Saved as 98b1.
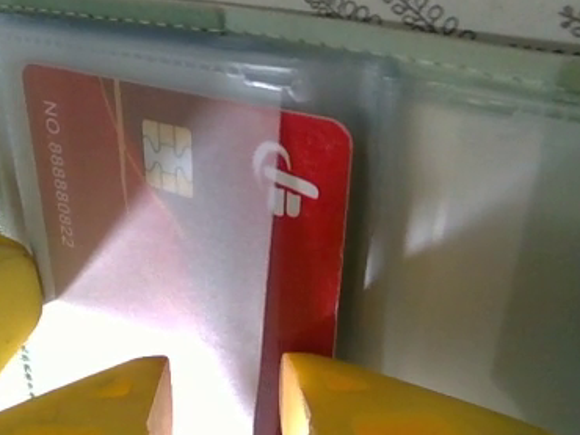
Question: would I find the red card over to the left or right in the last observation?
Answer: Left

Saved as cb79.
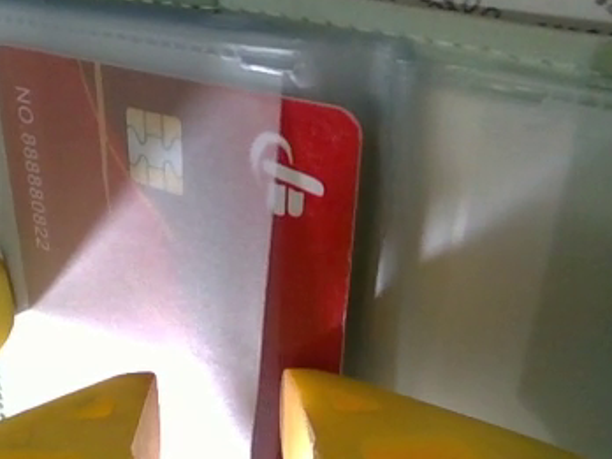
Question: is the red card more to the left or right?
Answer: Left

